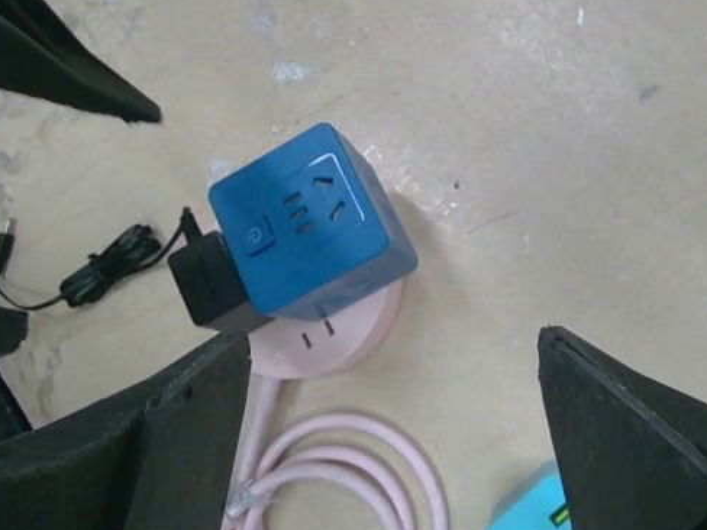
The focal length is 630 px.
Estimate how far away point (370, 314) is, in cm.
29.2
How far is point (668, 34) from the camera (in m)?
0.309
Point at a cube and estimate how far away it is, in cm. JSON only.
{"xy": [309, 226], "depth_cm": 24.2}
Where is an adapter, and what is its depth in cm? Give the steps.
Pixel: (209, 287)
Edges: (180, 292), (234, 263)
Size in pixels = √((234 - 180)² + (292 - 263)²) = 61 px
Actual size ≈ 2.6 cm
Depth = focal length · actual size / size in pixels = 630 · 2.6 / 61 = 26.9 cm
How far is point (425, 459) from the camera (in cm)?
30.1
